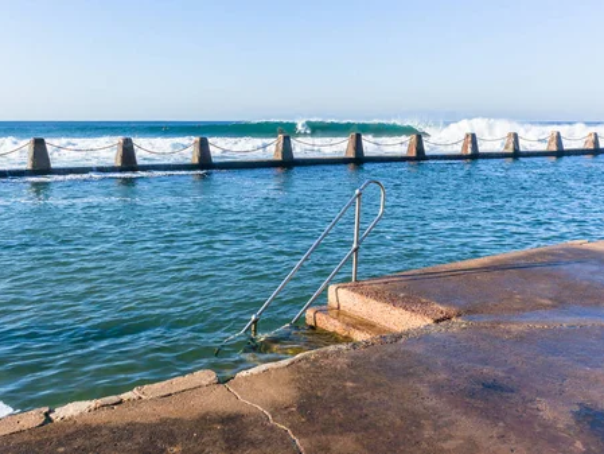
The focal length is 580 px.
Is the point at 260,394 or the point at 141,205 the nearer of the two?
the point at 260,394

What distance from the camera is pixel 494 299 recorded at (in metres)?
5.18

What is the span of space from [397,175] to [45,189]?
12056 millimetres

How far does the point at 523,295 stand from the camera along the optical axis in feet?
17.5

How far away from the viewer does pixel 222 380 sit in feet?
12.7

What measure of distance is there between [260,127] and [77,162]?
4278 centimetres

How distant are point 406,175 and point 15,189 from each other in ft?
43.4

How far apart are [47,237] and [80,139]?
2008 inches

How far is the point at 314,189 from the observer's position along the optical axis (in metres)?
17.2

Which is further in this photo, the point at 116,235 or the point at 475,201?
the point at 475,201

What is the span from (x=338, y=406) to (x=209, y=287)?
435cm

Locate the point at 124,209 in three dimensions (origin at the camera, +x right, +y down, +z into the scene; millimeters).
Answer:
(-4025, -397, 12974)

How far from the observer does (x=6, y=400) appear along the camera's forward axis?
14.8ft

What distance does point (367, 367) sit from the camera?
12.3ft

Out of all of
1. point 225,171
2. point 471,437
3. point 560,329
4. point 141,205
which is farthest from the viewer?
point 225,171

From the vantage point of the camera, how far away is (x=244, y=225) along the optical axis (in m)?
11.3

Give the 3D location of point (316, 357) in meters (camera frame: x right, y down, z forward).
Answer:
(0.10, 0.88, 3.94)

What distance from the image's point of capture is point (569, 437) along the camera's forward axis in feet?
9.72

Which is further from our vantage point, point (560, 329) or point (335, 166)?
point (335, 166)

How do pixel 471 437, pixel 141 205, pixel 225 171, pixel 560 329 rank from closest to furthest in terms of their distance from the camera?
pixel 471 437 → pixel 560 329 → pixel 141 205 → pixel 225 171

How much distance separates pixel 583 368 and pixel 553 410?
2.40 feet

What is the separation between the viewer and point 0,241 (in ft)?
31.4

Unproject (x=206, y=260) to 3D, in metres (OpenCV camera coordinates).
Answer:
(-1.42, 0.50, 8.57)
